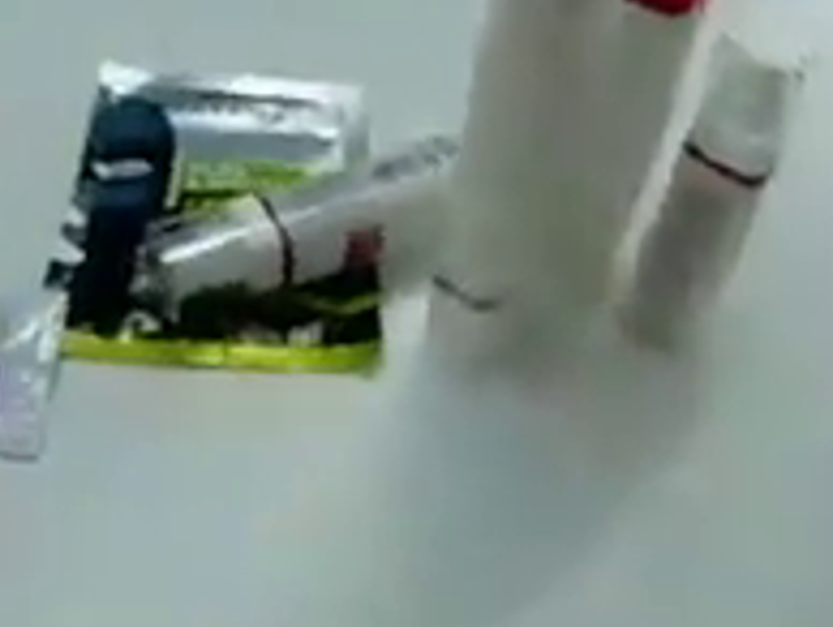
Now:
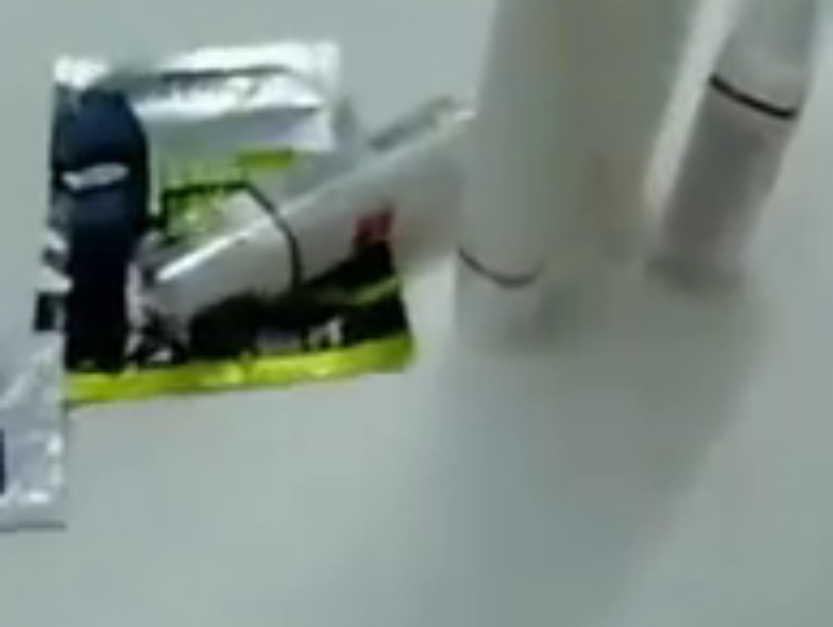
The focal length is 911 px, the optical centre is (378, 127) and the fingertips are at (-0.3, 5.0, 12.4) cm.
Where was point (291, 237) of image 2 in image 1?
[287, 242]
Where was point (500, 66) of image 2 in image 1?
[481, 106]
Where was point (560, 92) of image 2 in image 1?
[536, 136]
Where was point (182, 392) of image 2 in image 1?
[166, 364]
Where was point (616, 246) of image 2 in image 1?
[585, 287]
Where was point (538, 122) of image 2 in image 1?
[514, 160]
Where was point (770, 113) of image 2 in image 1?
[736, 179]
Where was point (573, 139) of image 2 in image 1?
[545, 180]
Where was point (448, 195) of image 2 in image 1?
[436, 226]
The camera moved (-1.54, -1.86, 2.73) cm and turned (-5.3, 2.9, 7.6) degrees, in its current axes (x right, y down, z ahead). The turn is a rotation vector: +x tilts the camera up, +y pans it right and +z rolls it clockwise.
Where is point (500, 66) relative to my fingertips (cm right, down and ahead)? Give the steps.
In image 1: (481, 106)
Lens distortion: small
Without the rotation = (481, 106) rotated by (5.3, -2.9, -7.6) degrees = (426, 11)
Disparity in x = 426 − 500 = -74 px
Pixels from centre = 426 − 378 = 48 px
Depth = (focal length × move right − pixels from centre × move ahead) ÷ disparity = (911 × (-1.54) − 48 × 2.73) ÷ (-74) = (-1402.94 − 131.04) ÷ (-74) = -1533.98 ÷ (-74) = 20.7 cm
Right of the camera = (x − centre x) × depth ÷ focal length = (500 − 378) × 20.7 ÷ 911 = 2.8 cm
Down from the camera = (y − centre y) × depth ÷ focal length = (66 − 127) × 20.7 ÷ 911 = -1.4 cm
Offset = (right, down, depth) − fingertips = (2.8, -1.4, 20.7) − (-0.3, 5.0, 12.4) = (3.1, -6.4, 8.3) cm
Between the fingers? no
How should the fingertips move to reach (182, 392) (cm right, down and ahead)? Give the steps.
In image 1: (166, 364)
Lens distortion: small
Without the rotation = (166, 364) rotated by (5.3, -2.9, -7.6) degrees = (149, 307)
Disparity in y = 307 − 392 = -85 px
Pixels from centre = 307 − 127 = 180 px
Depth = (focal length × move down − pixels from centre × move ahead) ÷ disparity = (911 × (-1.86) − 180 × 2.73) ÷ (-85) = (-1694.46 − 491.4) ÷ (-85) = -2185.86 ÷ (-85) = 25.7 cm
Right of the camera ≈ -5.8 cm
Down from the camera ≈ 7.8 cm
Offset = (right, down, depth) − fingertips = (-5.8, 7.8, 25.7) − (-0.3, 5.0, 12.4) = (-5.5, 2.8, 13.3) cm
Between the fingers? no
